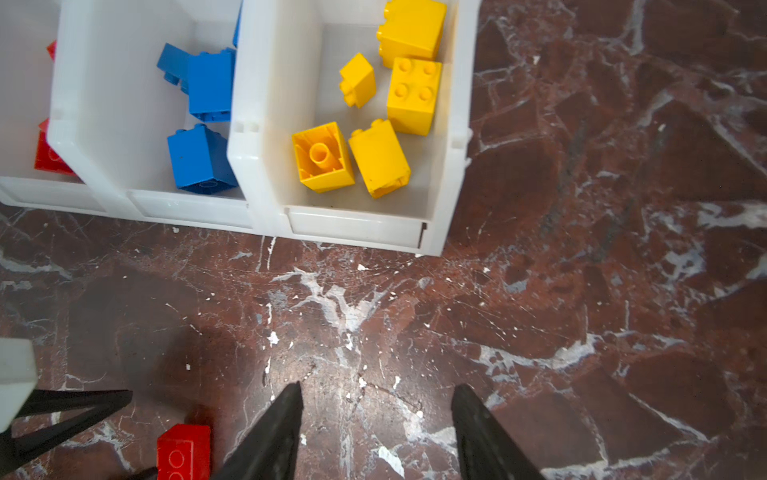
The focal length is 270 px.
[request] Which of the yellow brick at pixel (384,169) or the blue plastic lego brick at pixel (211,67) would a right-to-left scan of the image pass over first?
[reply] The yellow brick.
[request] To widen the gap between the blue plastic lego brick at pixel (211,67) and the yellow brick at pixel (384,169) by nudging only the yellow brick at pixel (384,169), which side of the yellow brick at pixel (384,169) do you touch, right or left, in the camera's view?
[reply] Left.
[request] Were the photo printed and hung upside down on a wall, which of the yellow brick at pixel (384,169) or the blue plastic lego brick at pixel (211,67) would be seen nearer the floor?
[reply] The blue plastic lego brick.
